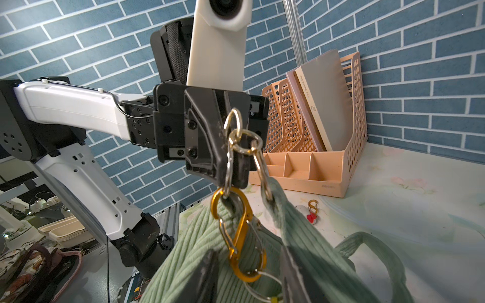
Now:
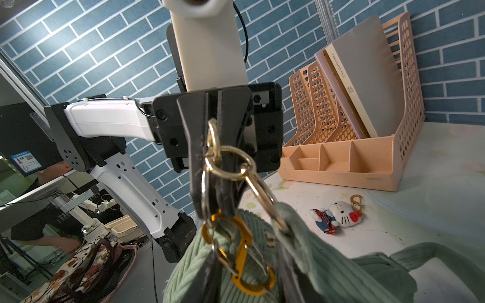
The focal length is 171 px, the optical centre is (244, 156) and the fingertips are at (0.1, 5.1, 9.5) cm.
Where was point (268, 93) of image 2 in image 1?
[259, 104]
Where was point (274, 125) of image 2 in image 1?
[260, 131]
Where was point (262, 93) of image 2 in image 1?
[253, 103]
